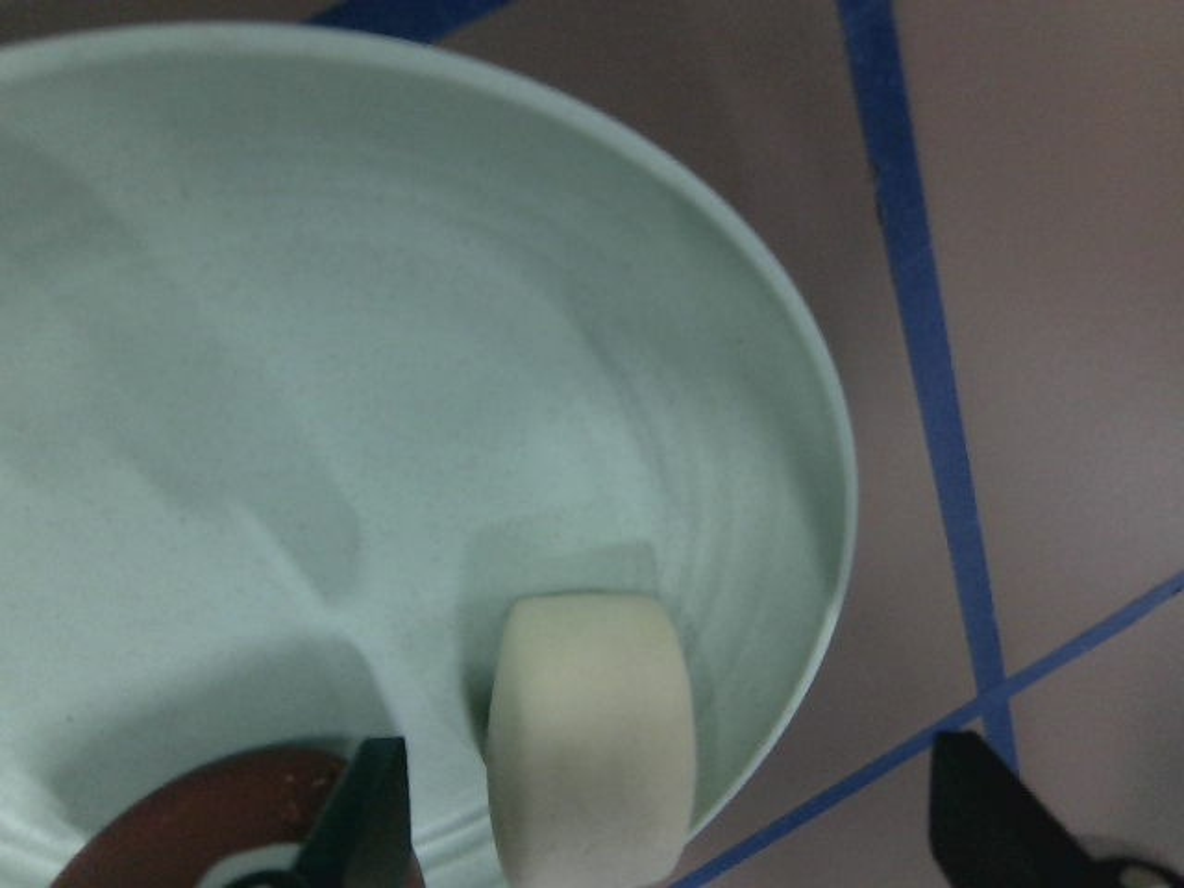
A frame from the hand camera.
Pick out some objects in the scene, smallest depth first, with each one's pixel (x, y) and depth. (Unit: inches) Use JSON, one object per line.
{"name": "white bowl", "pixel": [324, 354], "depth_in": 5.5}
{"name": "dark red object", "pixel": [217, 811], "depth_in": 6.1}

